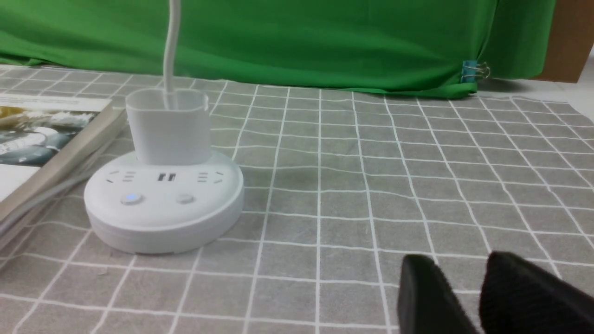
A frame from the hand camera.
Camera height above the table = 0.251 m
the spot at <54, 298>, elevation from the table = 0.000 m
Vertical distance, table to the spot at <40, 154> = 0.037 m
